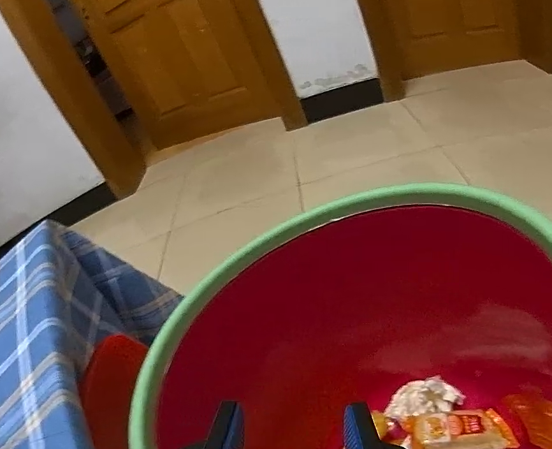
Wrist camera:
Measured from the camera, the spot at pixel (357,264) is twenty-seven centimetres away.
The straight-line distance between the spot at pixel (241,280) and the spot at pixel (198,395) is eight centimetres.
In camera coordinates, the spot at pixel (198,395) has a depth of twenty-three centimetres.
Of the spot at pixel (306,66) and the spot at pixel (288,439), the shallower in depth is the spot at pixel (288,439).
Between the spot at pixel (399,78) and the spot at pixel (415,362), the greater distance from the camera belongs to the spot at pixel (399,78).
